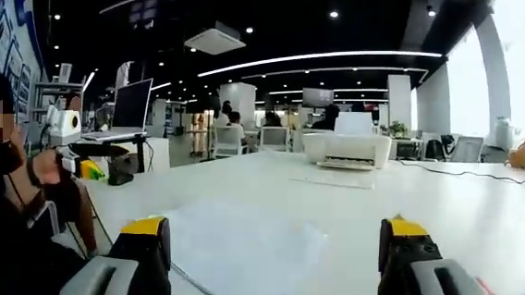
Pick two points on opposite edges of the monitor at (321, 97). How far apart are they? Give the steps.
Real span ≈ 55.1 cm
Endpoints: (303, 97), (333, 97)
Span in the image = 333 − 303 = 30 px
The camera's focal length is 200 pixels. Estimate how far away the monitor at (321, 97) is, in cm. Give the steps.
Distance from the camera = focal length × real span / span in the image = 200 × 55.1 / 30 = 367.3 cm
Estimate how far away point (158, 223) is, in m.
0.088
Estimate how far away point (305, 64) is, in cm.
501.1
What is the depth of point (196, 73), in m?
4.998
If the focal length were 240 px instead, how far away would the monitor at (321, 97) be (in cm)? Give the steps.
Distance from the camera = focal length × real span / span in the image = 240 × 55.1 / 30 = 440.8 cm
